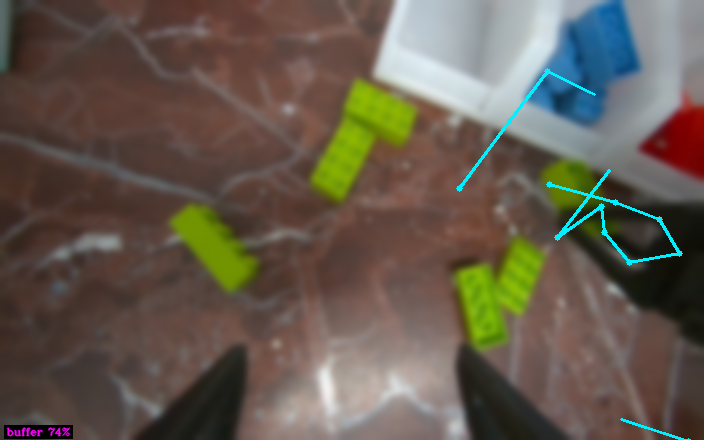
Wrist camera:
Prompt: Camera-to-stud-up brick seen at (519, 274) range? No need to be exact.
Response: 235 mm

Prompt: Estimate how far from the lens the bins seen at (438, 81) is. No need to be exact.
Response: 221 mm

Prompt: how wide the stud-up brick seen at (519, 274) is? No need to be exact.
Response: 37 mm

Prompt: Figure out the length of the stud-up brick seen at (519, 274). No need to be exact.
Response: 63 mm

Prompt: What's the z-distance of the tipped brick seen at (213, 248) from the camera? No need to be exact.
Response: 175 mm

